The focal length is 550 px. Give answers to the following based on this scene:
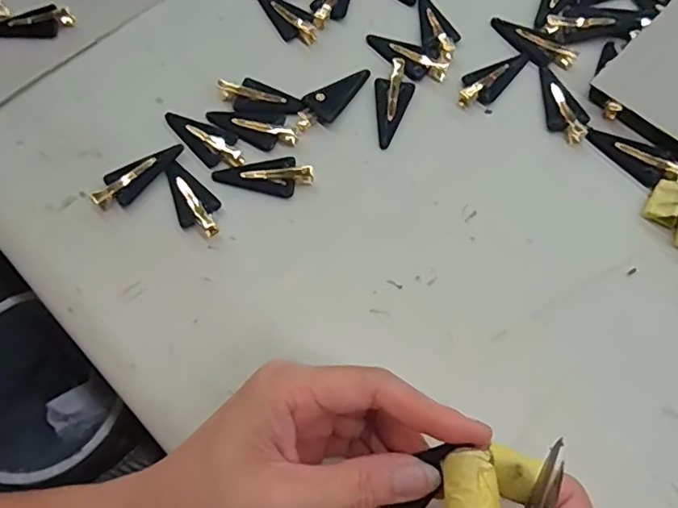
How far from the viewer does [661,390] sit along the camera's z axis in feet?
0.935

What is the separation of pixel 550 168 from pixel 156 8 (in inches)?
11.63

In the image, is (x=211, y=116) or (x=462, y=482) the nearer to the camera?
(x=462, y=482)

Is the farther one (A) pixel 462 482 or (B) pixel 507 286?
(B) pixel 507 286

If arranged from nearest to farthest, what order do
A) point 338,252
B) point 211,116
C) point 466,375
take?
point 466,375 → point 338,252 → point 211,116

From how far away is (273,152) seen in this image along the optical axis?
345mm

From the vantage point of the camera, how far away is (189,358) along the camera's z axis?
0.298 metres

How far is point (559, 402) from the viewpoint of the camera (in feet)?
0.917

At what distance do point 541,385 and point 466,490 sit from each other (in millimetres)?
95

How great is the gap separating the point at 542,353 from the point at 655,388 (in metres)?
0.058

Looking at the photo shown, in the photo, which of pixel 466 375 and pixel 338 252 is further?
pixel 338 252

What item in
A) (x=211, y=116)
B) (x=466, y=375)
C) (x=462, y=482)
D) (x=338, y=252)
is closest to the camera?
(x=462, y=482)

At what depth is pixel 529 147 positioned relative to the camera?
0.347 metres

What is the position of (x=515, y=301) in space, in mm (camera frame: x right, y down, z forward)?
(98, 26, 308)

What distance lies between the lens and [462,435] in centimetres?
21.8

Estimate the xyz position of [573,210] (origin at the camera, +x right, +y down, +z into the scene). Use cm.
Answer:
(14.0, -2.6, 33.1)

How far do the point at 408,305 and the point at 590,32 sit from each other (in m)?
0.228

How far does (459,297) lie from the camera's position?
1.012 feet

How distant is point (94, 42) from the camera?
38.4cm

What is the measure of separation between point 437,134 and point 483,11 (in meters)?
0.109

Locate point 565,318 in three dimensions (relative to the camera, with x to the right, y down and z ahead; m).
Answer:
(0.123, 0.035, 0.301)

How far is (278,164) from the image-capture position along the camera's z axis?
0.339 metres

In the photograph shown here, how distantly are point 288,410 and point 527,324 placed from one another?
148 millimetres
